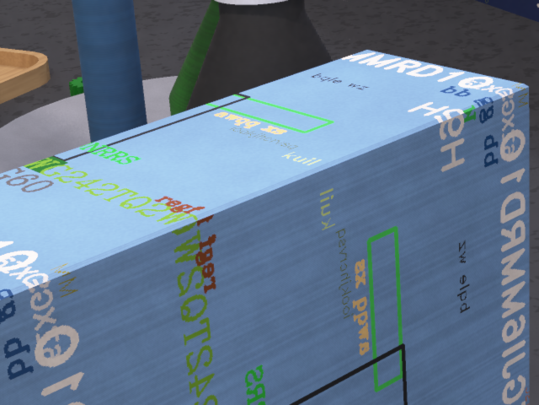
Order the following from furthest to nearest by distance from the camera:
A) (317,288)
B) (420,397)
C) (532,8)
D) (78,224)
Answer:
(532,8) > (420,397) > (317,288) > (78,224)

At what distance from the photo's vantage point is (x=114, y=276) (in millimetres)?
256

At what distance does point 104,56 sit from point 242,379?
0.140 m

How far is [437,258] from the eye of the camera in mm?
322

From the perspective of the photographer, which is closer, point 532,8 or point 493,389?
point 493,389

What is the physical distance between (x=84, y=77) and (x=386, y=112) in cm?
11.8

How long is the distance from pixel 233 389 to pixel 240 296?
0.021 meters

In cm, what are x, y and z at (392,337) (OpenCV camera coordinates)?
(2.9, 3.2, 31.7)

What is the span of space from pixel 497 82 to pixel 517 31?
0.669 m

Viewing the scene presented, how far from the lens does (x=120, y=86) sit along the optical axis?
0.397 m

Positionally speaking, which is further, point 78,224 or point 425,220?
point 425,220

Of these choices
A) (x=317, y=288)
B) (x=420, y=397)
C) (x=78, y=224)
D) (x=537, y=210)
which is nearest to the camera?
(x=78, y=224)

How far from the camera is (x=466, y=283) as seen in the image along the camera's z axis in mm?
332

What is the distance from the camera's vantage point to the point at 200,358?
27.6 centimetres

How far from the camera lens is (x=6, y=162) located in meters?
0.758

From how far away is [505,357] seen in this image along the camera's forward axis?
35.2 cm

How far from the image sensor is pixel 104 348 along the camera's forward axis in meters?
0.258

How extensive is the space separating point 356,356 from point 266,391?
0.093 feet

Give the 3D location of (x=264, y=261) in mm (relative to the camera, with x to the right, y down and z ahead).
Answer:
(-1, 13, 282)

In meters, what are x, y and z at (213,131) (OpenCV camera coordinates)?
(-0.013, -0.017, 0.314)

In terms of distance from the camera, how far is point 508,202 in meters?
0.336

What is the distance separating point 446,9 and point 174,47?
22.2 centimetres

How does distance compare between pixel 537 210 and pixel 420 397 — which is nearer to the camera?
pixel 420 397
